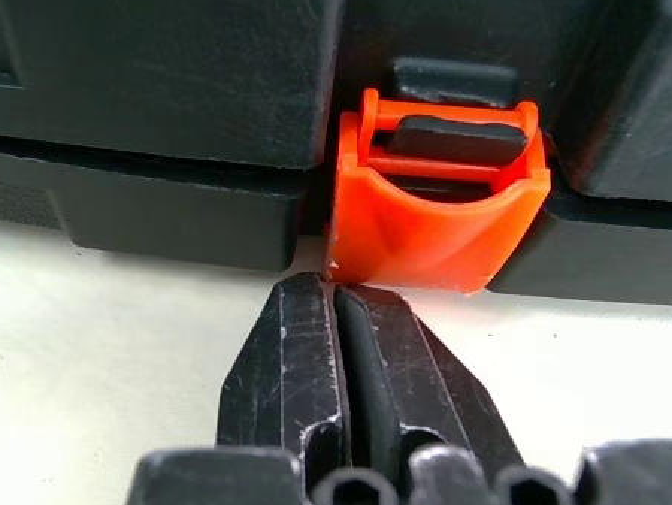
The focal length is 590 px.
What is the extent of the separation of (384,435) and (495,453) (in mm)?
12

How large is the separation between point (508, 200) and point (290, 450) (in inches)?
1.51

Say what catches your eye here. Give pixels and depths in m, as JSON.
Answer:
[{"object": "orange latch", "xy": [439, 199], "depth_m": 0.077}]

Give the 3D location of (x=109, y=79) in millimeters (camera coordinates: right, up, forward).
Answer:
(-25, 19, 65)

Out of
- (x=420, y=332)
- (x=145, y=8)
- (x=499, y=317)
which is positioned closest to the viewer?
(x=145, y=8)

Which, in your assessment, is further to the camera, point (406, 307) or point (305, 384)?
point (406, 307)

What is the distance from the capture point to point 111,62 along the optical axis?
0.207ft

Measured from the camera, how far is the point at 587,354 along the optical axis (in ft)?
0.35

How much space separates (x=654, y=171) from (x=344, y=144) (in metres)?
0.04

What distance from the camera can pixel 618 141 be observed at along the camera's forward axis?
0.07 m

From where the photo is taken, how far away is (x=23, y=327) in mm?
99

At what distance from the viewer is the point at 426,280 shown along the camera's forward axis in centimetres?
8.5

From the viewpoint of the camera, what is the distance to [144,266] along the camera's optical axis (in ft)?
0.36

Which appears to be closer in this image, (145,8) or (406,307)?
(145,8)

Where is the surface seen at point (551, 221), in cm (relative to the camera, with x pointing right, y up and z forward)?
(2.8, 0.4, 7.9)

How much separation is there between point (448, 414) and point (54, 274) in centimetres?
7.8

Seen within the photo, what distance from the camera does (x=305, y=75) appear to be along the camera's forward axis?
0.07m

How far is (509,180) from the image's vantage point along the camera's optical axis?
7.5 cm
